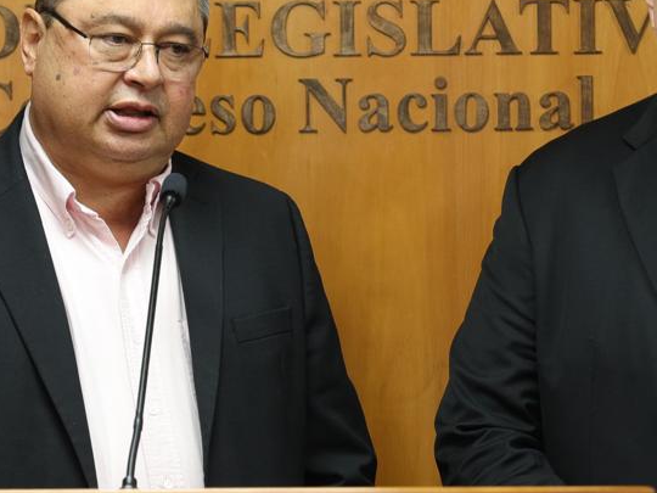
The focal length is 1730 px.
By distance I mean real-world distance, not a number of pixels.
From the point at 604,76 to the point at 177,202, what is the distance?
109 centimetres

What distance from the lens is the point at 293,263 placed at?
9.13 feet

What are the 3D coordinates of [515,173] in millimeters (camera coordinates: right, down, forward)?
(289, -113, 2679)

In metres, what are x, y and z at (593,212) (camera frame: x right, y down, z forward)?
(0.39, -0.05, 2.54)

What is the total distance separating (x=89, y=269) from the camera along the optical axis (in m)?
2.64

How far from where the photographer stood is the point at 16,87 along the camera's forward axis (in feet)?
10.3

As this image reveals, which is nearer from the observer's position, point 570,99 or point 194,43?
point 194,43

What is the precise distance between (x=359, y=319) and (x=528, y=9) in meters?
0.64

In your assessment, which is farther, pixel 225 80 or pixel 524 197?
pixel 225 80

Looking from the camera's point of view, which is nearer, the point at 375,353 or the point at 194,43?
the point at 194,43

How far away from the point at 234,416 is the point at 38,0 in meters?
0.70

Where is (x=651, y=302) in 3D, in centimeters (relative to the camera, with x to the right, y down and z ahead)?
(45, 8, 243)

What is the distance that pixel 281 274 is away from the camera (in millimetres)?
2745

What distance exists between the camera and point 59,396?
2.47 metres

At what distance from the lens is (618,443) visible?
2415 mm

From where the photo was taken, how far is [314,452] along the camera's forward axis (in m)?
2.78

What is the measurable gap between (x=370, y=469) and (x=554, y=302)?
0.47 metres

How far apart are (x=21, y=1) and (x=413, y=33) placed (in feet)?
2.34

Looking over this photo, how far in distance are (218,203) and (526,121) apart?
67 centimetres

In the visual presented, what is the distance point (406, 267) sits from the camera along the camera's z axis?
10.3ft

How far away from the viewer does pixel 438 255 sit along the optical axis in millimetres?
3141
